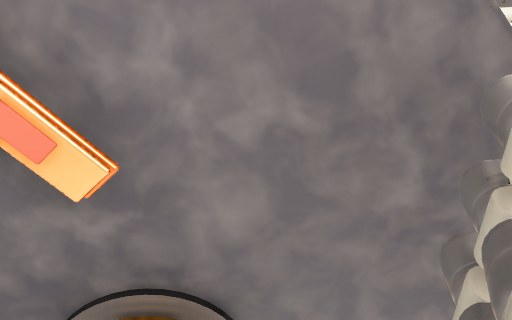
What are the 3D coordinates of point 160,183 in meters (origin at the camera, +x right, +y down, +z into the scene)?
(-0.075, 0.018, 0.375)

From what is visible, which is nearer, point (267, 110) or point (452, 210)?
point (267, 110)

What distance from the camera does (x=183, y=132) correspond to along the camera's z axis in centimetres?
35.7

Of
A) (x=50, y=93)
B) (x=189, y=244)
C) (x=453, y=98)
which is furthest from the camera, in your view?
(x=189, y=244)

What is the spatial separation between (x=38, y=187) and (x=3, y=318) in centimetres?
14.4

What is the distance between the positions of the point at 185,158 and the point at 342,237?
153 millimetres

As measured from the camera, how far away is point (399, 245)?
0.42 m

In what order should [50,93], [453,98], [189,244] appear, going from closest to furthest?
[50,93] < [453,98] < [189,244]

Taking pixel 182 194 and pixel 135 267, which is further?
pixel 135 267

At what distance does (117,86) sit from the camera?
0.34 m

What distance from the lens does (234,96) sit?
1.140ft

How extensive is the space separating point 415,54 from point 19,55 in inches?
10.85

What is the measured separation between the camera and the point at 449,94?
360mm

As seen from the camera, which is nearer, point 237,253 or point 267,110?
point 267,110

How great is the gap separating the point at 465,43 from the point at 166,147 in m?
0.23

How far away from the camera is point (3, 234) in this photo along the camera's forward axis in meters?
0.39

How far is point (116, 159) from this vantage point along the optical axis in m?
0.36

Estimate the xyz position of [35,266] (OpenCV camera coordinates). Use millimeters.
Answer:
(-186, 90, 402)

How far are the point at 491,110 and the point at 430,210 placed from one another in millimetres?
280

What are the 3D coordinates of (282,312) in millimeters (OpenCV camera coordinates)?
(25, 143, 447)

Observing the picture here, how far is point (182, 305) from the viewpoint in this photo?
0.42 metres

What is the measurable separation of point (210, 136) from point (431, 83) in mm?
169

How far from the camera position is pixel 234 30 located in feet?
1.07
